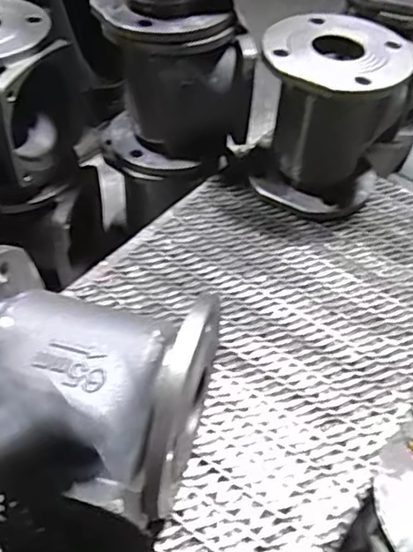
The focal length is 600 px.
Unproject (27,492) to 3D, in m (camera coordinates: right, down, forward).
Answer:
(-0.159, 0.192, 0.535)

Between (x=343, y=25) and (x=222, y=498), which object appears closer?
(x=222, y=498)

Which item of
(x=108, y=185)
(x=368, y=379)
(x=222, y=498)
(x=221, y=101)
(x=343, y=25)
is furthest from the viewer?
(x=108, y=185)

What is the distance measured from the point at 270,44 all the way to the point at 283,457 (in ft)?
1.483

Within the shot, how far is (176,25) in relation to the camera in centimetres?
68.4

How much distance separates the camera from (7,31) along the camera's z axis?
70.3 cm

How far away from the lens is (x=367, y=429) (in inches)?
23.07

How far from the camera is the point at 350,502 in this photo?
537 millimetres

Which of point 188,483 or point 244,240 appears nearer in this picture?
point 188,483

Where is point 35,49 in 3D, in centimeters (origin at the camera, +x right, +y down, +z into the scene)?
(-20.0, -26.4, 68.9)

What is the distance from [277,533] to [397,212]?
457 mm

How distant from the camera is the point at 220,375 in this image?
2.050 ft

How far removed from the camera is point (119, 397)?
1.450 ft

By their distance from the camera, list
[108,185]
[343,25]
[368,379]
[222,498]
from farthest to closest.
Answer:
[108,185] > [343,25] > [368,379] > [222,498]

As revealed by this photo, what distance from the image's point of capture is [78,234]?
0.946 metres

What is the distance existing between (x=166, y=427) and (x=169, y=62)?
0.484m

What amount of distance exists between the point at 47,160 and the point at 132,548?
50.2cm

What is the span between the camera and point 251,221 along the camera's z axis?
0.781 meters

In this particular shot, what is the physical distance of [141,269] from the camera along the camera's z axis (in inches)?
28.56

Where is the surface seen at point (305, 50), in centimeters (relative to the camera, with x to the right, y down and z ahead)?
(11.4, -26.1, 68.9)

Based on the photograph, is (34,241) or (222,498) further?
(34,241)

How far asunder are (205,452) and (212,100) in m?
0.456

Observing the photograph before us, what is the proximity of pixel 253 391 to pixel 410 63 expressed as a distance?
41.4cm
